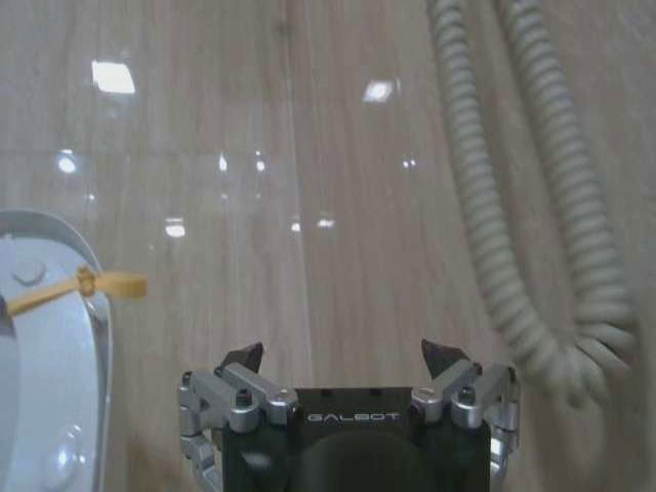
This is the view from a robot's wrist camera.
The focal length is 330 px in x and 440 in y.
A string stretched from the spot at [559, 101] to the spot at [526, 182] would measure 2.9 centimetres.
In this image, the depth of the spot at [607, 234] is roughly 13.1 centimetres.
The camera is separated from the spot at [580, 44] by 14.0 centimetres.
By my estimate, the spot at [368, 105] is 38.2 centimetres from the camera.
